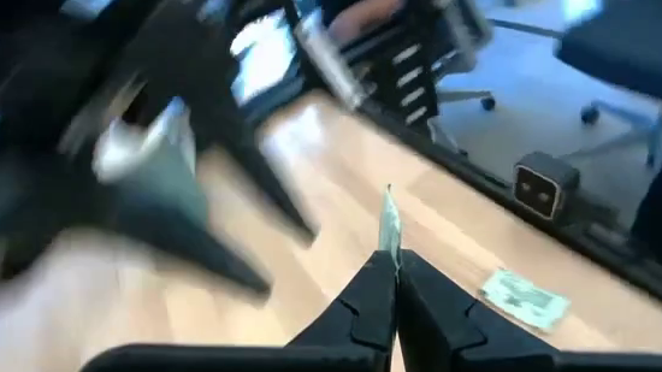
how much farther the point at (193,297) is than the point at (68,69) (cm): 29.9
depth at the point at (36,305) (cm): 49.0
estimated depth of the point at (288,201) (cm): 13.3
the point at (466,4) camera range (cm): 143.3
the point at (466,52) z distance from camera (cm): 142.2
the point at (301,328) depth value (cm): 34.8
